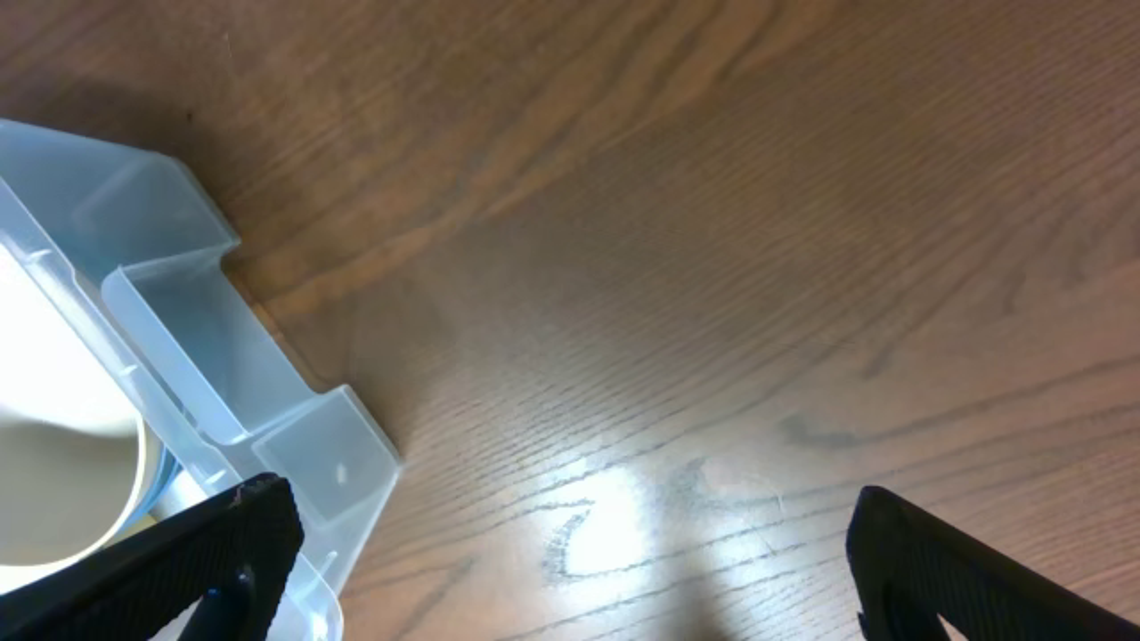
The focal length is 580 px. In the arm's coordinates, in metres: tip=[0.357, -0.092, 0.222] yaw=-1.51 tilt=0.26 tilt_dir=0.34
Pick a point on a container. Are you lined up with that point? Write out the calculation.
Container: pixel (116, 234)
Spot straight below the gripper: (598, 305)
Error right in the picture ≈ -0.220 m
Error up in the picture ≈ 0.041 m
Picture right, in the arm's axes = (cos(yaw), sin(yaw)) = (cos(-1.51), sin(-1.51)) = (0.061, -0.998)
Picture up, in the arm's axes = (-sin(yaw), cos(yaw)) = (0.998, 0.061)
Move = error right × picture right + error up × picture up = -0.220 × (0.061, -0.998) + 0.041 × (0.998, 0.061) = (0.027, 0.222) m
Goal = tip + move = (0.357, -0.092) + (0.027, 0.222) = (0.384, 0.130) m
Length of the move = √(0.027² + 0.222²) = 0.224 m
Lined up (within 0.02 m)? 0.224 ≥ 0.02, so no
